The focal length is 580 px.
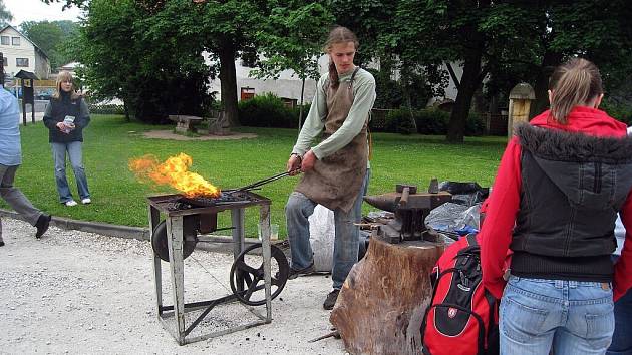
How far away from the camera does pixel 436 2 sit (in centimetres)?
1579

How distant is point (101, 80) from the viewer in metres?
23.5

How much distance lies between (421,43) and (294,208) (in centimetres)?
1396

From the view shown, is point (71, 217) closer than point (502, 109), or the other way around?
point (71, 217)

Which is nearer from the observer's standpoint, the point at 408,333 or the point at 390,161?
the point at 408,333

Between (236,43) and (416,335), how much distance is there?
749 inches

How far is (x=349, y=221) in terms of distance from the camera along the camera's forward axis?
4.22 metres

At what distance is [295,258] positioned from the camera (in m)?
4.34

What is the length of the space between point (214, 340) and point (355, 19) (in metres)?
14.5

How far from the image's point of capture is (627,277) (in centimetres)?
233

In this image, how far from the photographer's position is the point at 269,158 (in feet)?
41.4

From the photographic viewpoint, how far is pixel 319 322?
4.20m

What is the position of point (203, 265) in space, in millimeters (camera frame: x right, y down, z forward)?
(-1080, 840, 5504)

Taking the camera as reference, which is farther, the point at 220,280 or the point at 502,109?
the point at 502,109

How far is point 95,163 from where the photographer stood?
1120 centimetres

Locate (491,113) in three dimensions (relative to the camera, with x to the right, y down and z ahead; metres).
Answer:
(8.87, -3.23, 29.14)

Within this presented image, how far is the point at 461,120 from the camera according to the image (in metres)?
19.3

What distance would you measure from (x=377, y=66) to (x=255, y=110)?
27.2 ft

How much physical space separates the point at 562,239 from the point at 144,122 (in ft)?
75.8

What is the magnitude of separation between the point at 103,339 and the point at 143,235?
8.24 ft

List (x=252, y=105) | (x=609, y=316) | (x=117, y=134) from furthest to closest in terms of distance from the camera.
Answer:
(x=252, y=105)
(x=117, y=134)
(x=609, y=316)

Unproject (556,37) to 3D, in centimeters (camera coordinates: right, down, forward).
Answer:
(631, -368, 1511)

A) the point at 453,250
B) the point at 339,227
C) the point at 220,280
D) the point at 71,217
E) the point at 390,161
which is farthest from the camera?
the point at 390,161
